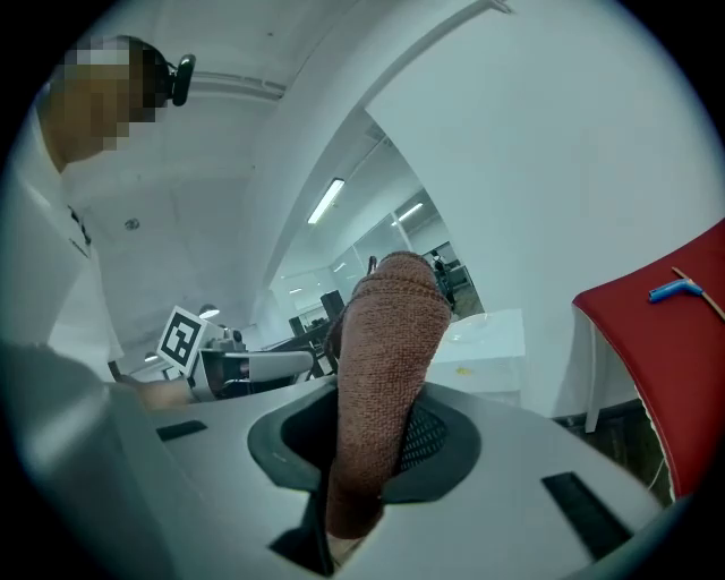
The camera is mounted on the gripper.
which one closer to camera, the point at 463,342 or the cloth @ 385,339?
The cloth @ 385,339 is closer.
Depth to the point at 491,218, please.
Maybe 72 cm.
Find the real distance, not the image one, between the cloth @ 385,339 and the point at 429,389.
roughly 3 cm
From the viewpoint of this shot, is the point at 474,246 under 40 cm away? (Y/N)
N
